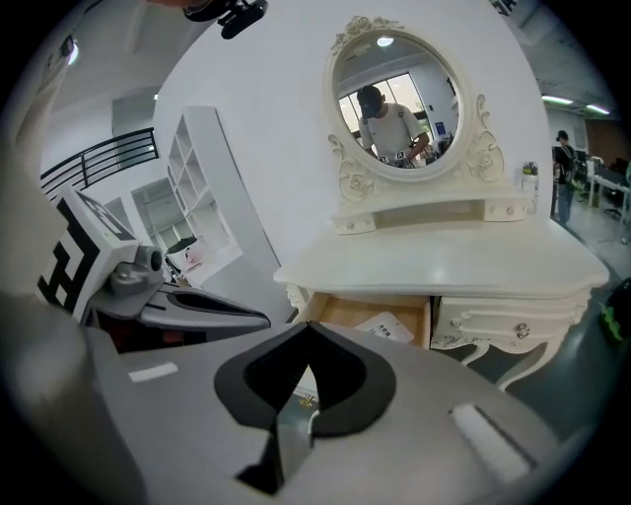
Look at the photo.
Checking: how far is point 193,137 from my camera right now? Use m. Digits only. 0.670
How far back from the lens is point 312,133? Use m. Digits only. 0.573
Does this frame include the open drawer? Yep
